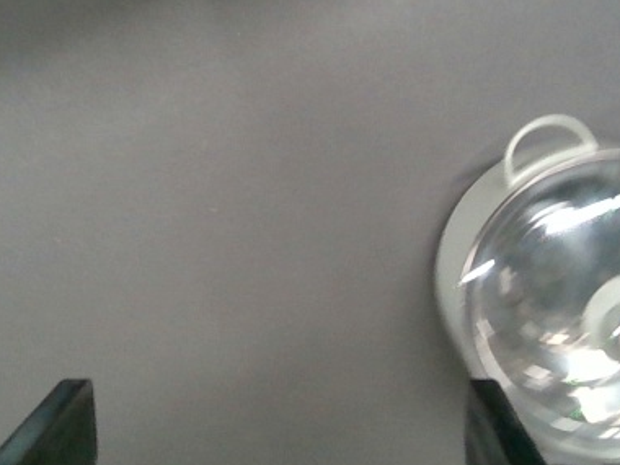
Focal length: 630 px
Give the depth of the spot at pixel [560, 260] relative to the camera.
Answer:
0.589 m
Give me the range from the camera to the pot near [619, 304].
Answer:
0.438 m
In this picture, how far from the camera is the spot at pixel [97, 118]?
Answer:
0.612 m
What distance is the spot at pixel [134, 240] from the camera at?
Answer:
0.632 m
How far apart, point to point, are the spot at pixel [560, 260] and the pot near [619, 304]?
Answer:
0.154 m
